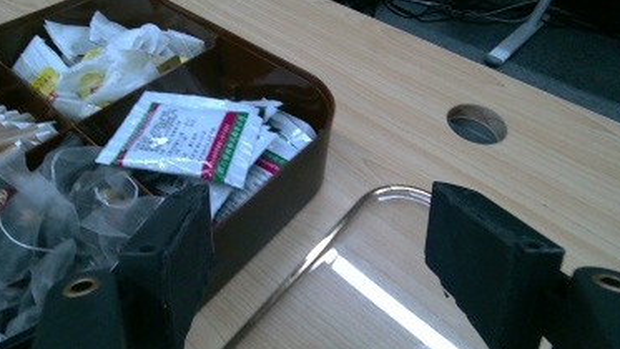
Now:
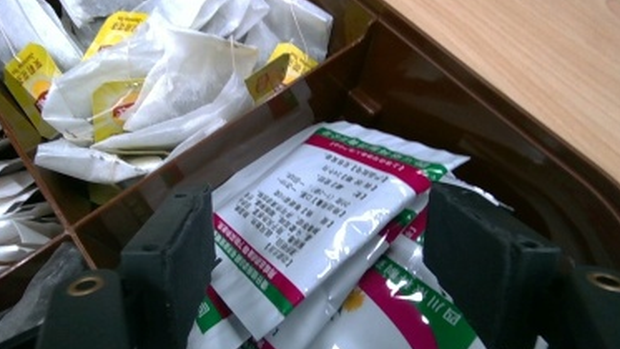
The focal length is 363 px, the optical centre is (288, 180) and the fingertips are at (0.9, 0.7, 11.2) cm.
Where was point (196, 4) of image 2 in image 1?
[131, 40]
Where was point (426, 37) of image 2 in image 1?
[245, 40]
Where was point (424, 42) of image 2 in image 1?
[245, 43]
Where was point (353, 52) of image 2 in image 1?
[211, 52]
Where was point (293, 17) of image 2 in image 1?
[183, 44]
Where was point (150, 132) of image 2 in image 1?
[109, 91]
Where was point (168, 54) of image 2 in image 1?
[117, 61]
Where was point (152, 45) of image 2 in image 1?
[109, 57]
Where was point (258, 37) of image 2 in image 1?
[166, 54]
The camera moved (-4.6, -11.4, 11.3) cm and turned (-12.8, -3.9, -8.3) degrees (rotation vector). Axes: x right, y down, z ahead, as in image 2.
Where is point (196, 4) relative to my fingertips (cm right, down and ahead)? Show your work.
Same point in image 1: (131, 40)
Lens distortion: small
Without the rotation = (131, 40) rotated by (12.8, 3.9, 8.3) degrees = (171, -81)
Disparity in y = -81 - 4 = -85 px
Pixels from centre = -81 - 180 = -261 px
Depth = (focal length · move down - pixels from centre · move ahead) / disparity = (363 · (-11.4) - (-261) · 11.3) / (-85) = (-4138.2 - (-2949.3)) / (-85) = -1188.9 / (-85) = 14.0 cm
Right of the camera = (x - centre x) · depth / focal length = (196 - 288) · 14.0 / 363 = -3.5 cm
Down from the camera = (y - centre y) · depth / focal length = (4 - 180) · 14.0 / 363 = -6.8 cm
From the fingertips = (right, down, depth) - fingertips = (-3.5, -6.8, 14.0) - (0.9, 0.7, 11.2) = (-4.4, -7.5, 2.8) cm
Would the fingertips close on that exact spot? no
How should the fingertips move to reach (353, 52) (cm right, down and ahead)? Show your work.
Same point in image 1: (211, 52)
Lens distortion: small
Without the rotation = (211, 52) rotated by (12.8, 3.9, 8.3) degrees = (257, -56)
Disparity in y = -56 - 52 = -108 px
Pixels from centre = -56 - 180 = -236 px
Depth = (focal length · move down - pixels from centre · move ahead) / disparity = (363 · (-11.4) - (-236) · 11.3) / (-108) = (-4138.2 - (-2666.8)) / (-108) = -1471.4 / (-108) = 13.6 cm
Right of the camera = (x - centre x) · depth / focal length = (353 - 288) · 13.6 / 363 = 2.4 cm
Down from the camera = (y - centre y) · depth / focal length = (52 - 180) · 13.6 / 363 = -4.8 cm
From the fingertips = (right, down, depth) - fingertips = (2.4, -4.8, 13.6) - (0.9, 0.7, 11.2) = (1.5, -5.5, 2.4) cm
Would the fingertips close on that exact spot? no
